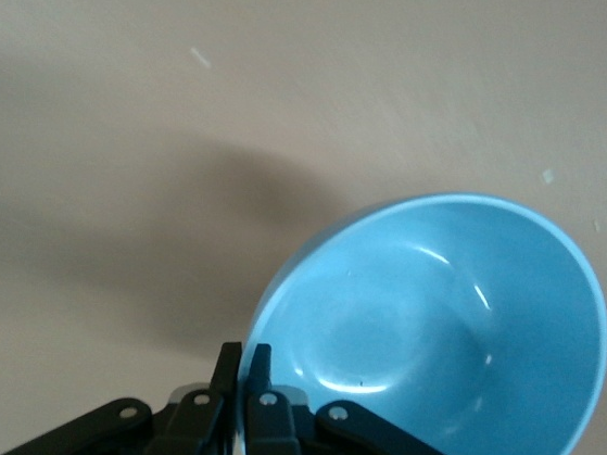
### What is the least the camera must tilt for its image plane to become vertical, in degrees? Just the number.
70

